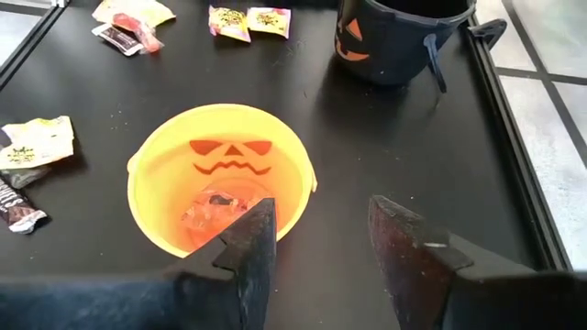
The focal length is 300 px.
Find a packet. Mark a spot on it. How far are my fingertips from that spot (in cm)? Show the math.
Where the fingertips would meet: at (321, 213), depth ≈ 10.9 cm
Packet: at (227, 21), depth ≈ 48.7 cm
Ahead = object depth − fingertip depth = 48.7 − 10.9 = 37.8 cm
Right of the fingertips ≈ -11.8 cm
Down from the fingertips ≈ -25.1 cm
Straight-line distance = √(ahead² + right² + down²) = √(37.8² + (-11.8)² + (-25.1)²) = 46.9 cm
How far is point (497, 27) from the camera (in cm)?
53.4
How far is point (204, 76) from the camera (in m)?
0.449
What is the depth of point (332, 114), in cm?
43.6
